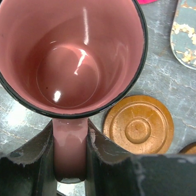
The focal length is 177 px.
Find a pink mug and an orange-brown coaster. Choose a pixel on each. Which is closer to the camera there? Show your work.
Pink mug: pixel (68, 61), depth ≈ 14.8 cm
Orange-brown coaster: pixel (138, 124), depth ≈ 26.9 cm
Depths: 14.8 < 26.9
Closer: pink mug
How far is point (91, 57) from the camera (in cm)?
14.7
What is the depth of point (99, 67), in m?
0.145
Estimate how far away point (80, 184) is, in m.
0.277
